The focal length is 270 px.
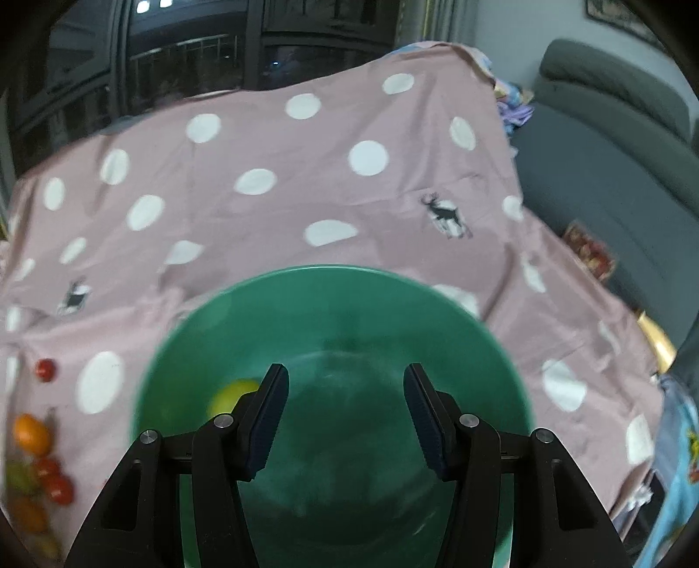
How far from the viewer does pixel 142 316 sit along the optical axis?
0.678ft

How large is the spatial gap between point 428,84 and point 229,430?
22.84 inches

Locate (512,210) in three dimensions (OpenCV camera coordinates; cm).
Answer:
(32.0, -17.3, 43.5)

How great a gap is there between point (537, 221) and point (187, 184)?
2.142 feet

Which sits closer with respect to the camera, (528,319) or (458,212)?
(528,319)

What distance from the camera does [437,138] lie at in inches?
15.83

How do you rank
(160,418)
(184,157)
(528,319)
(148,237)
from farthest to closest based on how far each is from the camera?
(184,157)
(148,237)
(528,319)
(160,418)

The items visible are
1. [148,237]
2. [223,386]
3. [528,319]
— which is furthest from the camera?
[148,237]

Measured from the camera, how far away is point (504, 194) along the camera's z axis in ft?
1.440

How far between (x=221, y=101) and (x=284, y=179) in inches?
9.75

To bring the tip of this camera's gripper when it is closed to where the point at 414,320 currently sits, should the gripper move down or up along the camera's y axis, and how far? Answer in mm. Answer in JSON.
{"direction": "up", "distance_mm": 22}

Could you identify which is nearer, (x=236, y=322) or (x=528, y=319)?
(x=236, y=322)

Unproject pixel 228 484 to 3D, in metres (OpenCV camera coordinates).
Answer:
(-0.029, 0.045, 0.050)

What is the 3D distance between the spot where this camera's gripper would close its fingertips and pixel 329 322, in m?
0.073

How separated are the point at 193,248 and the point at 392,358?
267mm

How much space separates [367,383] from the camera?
19.5 cm

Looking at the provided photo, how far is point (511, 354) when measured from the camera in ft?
0.776

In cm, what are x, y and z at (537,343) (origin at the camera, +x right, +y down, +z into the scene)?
(21.8, 5.0, 25.3)

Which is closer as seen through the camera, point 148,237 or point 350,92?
point 148,237

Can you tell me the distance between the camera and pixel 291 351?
0.200 meters

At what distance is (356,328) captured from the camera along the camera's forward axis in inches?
7.81

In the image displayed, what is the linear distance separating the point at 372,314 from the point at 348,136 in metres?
0.384

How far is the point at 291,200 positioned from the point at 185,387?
32.7 centimetres

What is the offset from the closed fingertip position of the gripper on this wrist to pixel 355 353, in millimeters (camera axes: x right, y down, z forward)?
(5, 5, 76)

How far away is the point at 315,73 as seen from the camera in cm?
104.1

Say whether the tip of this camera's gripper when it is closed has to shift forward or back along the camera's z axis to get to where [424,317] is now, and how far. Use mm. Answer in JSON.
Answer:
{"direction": "forward", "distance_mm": 47}

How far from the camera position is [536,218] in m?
0.429
